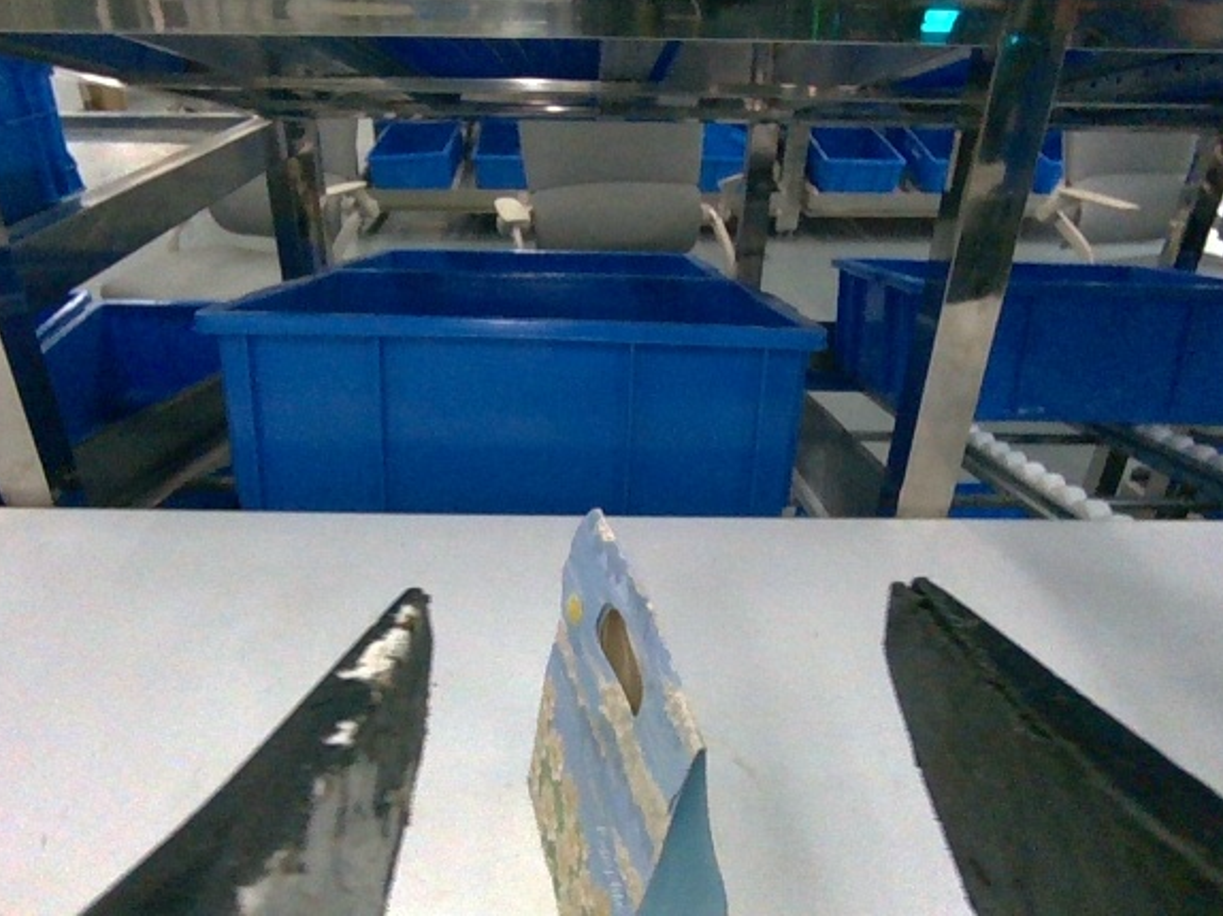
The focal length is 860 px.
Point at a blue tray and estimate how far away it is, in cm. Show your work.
Position in the image: (384, 388)
Opposite edges: (227, 388), (803, 397)
Apparent size = √((803 − 227)² + (397 − 388)²) = 576 px
Actual size ≈ 43.2 cm
Depth = focal length × actual size ÷ apparent size = 860 × 43.2 ÷ 576 = 64.5 cm
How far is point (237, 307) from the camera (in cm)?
66.3
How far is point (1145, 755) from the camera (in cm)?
7.2
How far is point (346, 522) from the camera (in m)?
0.592
